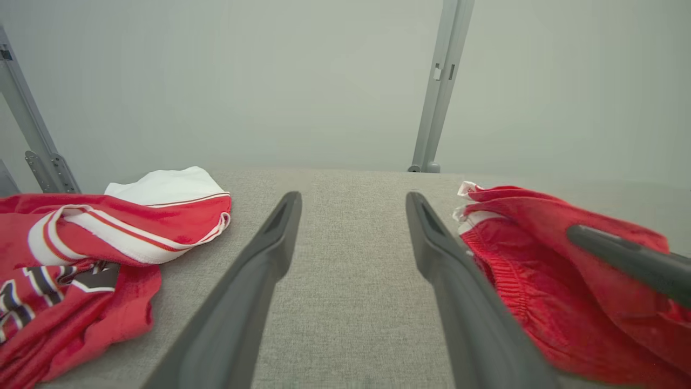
The garment at x=517, y=254 is at a depth of nineteen centimetres.
The garment at x=517, y=254 lies at a distance from the surface at x=611, y=199 of about thirty-three centimetres.
The distance between the lens and the surface at x=569, y=30 is fifty-eight centimetres.
The surface at x=454, y=111 has a depth from the camera of sixty-eight centimetres.
Looking at the surface at x=489, y=200 and the surface at x=287, y=76, what sits nearer the lens is the surface at x=489, y=200.
For the surface at x=437, y=151 versus the surface at x=611, y=199, closer to the camera is the surface at x=611, y=199.
The scene depth at the surface at x=134, y=148 is sixty-eight centimetres.
